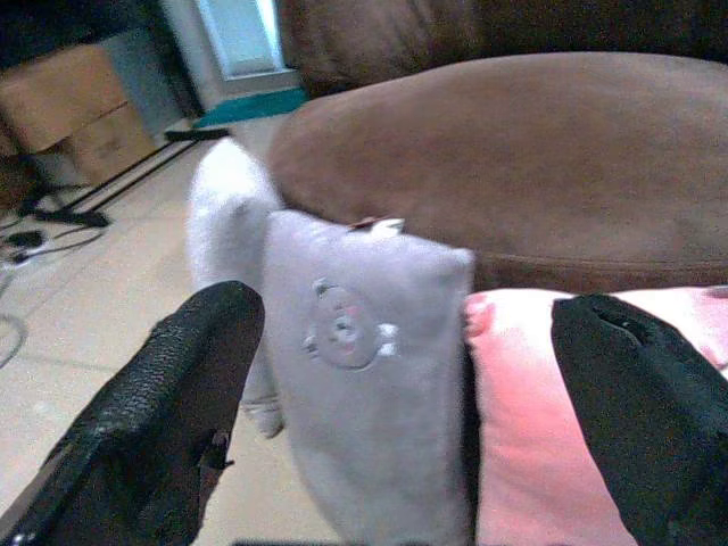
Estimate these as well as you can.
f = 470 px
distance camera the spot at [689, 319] About 13.1 inches.
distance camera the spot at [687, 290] About 13.9 inches.
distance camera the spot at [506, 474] About 15.5 inches.
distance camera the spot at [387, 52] About 31.1 inches.
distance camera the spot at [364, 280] About 15.5 inches.
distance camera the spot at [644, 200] About 14.9 inches.
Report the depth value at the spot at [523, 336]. About 14.1 inches.
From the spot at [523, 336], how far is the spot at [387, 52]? It's about 24.1 inches.
